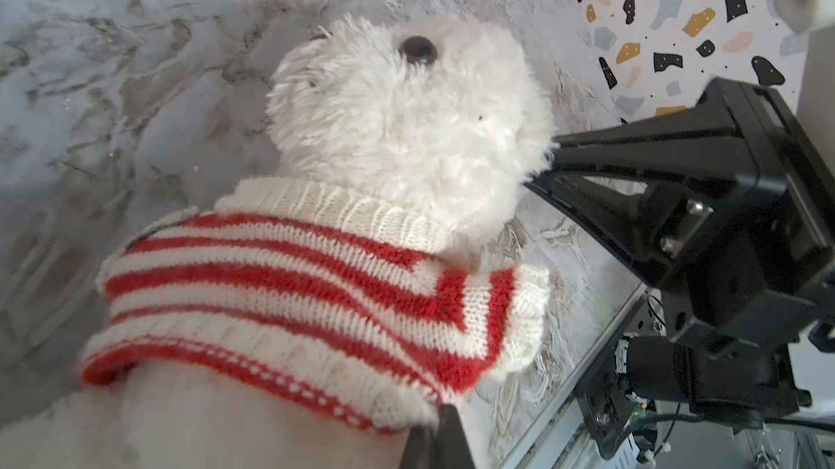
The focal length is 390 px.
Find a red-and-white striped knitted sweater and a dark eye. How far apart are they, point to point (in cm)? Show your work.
Red-and-white striped knitted sweater: at (298, 290), depth ≈ 10.3 cm
Dark eye: at (416, 47), depth ≈ 14.8 cm
Difference across the image ≈ 8.4 cm
Depth difference = 14.8 − 10.3 = 4.5 cm
Straight-line distance = √(difference across the image² + depth difference²) = √(8.4² + 4.5²) = 9.5 cm
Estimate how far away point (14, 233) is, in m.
0.165
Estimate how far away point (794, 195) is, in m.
0.131
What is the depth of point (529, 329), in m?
0.112
